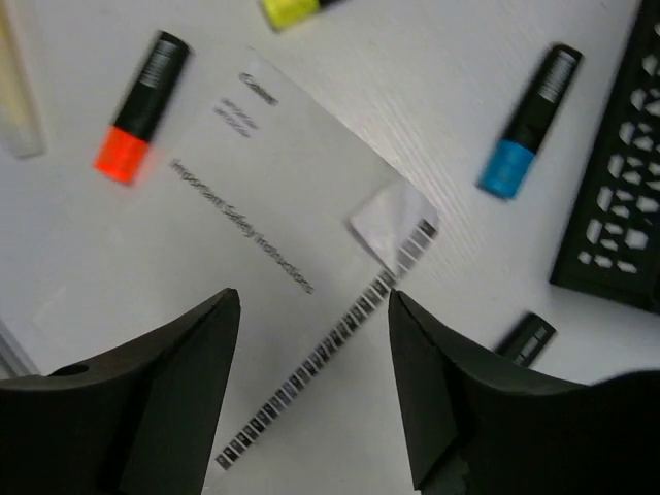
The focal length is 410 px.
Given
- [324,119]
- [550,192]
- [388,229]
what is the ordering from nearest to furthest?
[388,229]
[324,119]
[550,192]

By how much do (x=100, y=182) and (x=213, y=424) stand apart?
0.24 m

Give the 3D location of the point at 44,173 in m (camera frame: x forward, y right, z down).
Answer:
(0.293, -0.210, -0.059)

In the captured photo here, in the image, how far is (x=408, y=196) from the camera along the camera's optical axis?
0.24 meters

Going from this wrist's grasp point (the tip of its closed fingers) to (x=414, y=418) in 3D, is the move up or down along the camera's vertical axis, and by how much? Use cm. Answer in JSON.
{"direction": "down", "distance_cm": 2.6}

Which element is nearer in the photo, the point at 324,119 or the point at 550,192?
the point at 324,119

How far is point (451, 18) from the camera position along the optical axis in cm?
27.5

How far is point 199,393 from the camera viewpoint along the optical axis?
0.10 meters

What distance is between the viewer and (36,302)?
0.30 metres

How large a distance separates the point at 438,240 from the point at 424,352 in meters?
0.21

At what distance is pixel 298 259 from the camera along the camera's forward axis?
0.27 m

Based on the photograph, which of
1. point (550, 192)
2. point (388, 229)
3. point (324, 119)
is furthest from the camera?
point (550, 192)

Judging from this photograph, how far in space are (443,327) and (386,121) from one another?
21.0cm

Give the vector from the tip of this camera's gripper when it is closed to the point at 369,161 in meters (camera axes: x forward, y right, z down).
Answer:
(0.100, 0.031, -0.073)

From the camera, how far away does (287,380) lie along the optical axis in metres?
0.28

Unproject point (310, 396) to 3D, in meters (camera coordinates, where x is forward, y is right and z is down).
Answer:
(0.302, -0.015, 0.107)

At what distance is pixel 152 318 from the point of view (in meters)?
0.30

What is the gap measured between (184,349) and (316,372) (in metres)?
0.20

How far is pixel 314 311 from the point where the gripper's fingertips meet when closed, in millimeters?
125

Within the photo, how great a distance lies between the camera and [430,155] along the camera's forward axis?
0.28 m

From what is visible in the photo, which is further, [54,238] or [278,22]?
[54,238]

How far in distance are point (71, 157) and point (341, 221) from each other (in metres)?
0.20

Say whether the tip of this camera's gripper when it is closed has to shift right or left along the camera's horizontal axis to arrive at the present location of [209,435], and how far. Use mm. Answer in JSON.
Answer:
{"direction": "left", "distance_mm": 28}

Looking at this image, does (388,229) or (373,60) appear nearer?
(388,229)

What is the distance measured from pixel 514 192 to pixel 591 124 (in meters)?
0.08

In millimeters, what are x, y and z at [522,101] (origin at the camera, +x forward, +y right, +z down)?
(271, 130, -103)

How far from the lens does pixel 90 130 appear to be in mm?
289
